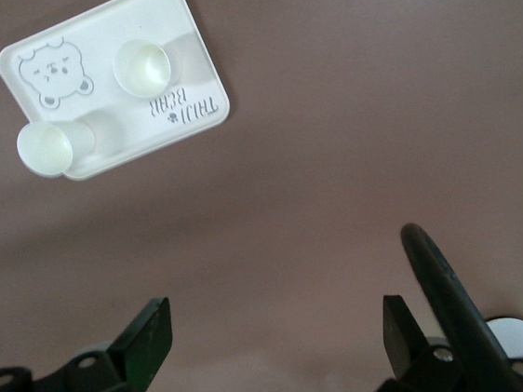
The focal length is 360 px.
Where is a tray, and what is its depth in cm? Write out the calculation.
Location: (178, 20)
Endpoints: (75, 16), (137, 157)
Apparent span = sqrt((137 - 75)**2 + (157 - 16)**2) = 154 px
True span ~ 22.6 cm
Distance from the camera = focal length * true span / apparent span = 360 * 22.6 / 154 = 52.8 cm
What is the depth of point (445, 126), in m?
0.577
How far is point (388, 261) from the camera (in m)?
0.648
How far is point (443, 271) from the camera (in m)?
0.112
